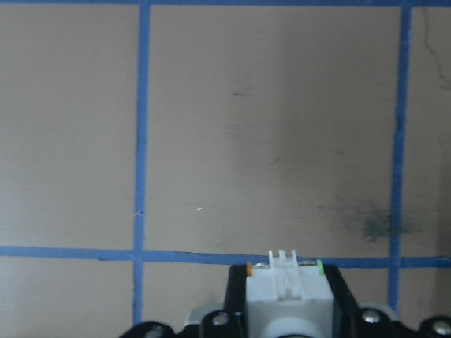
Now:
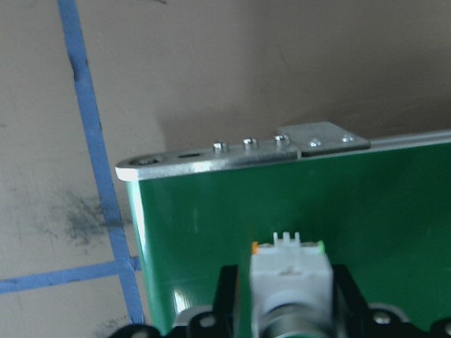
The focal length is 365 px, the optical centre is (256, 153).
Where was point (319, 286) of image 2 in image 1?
moved
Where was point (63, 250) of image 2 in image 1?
[357, 243]
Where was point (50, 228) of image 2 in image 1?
[353, 226]
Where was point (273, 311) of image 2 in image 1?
moved
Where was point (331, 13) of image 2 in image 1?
out of view
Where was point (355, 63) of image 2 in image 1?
out of view
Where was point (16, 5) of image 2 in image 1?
[372, 83]
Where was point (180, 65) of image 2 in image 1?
out of view
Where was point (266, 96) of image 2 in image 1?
out of view
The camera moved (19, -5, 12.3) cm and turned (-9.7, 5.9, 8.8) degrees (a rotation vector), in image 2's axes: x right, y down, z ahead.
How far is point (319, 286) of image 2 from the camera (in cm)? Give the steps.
Same point in image 1: it moved, so can't triangulate
Estimated depth ≈ 13.5 cm
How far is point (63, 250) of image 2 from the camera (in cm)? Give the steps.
Same point in image 1: (357, 243)
Lens distortion: small
With the camera's turn undone = (357, 243) rotated by (9.7, -5.9, -8.8) degrees = (323, 166)
Parallax in x = 323 − 63 = 260 px
Pixels from centre = 323 − 256 = 67 px
Depth = (focal length × move right − pixels from centre × move ahead) ÷ parallax = (365 × 19 − 67 × 12.3) ÷ 260 = (6935 − 824.1) ÷ 260 = 6110.9 ÷ 260 = 23.5 cm
